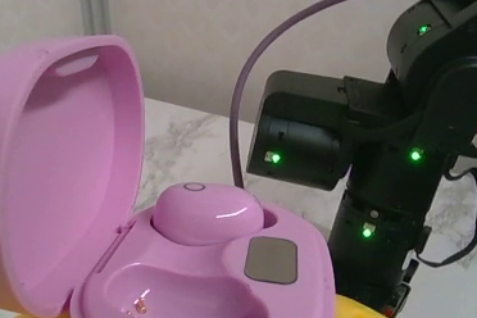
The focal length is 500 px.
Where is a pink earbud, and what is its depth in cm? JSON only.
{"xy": [194, 214], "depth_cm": 9.1}
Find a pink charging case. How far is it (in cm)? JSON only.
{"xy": [199, 296], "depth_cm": 7.7}
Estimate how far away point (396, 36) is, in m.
0.305
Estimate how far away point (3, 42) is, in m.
0.711
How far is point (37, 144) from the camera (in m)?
0.080
